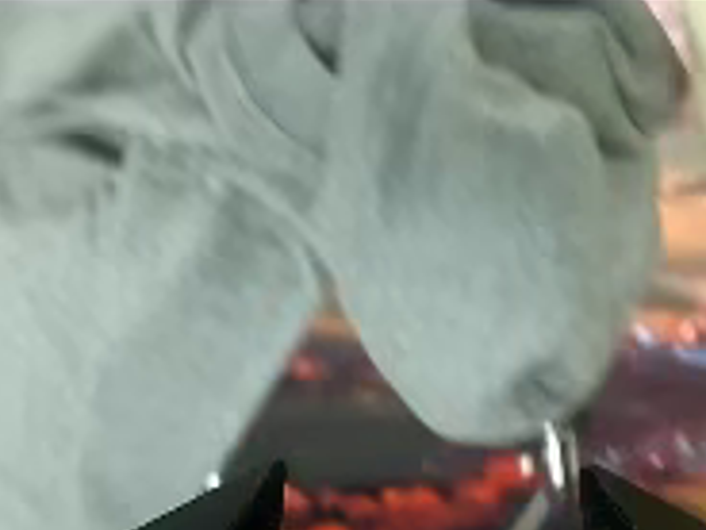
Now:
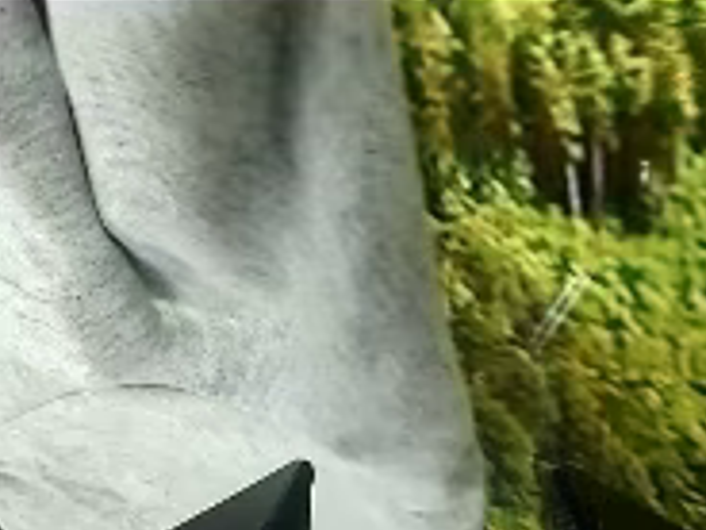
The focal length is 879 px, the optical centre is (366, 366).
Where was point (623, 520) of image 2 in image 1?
on the gripper
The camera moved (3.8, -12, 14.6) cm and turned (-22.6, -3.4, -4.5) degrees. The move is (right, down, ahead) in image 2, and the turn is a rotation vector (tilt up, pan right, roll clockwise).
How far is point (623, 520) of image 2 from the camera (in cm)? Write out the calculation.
In image 1: it moves with the camera, so can't triangulate
Estimated depth ≈ 14.3 cm
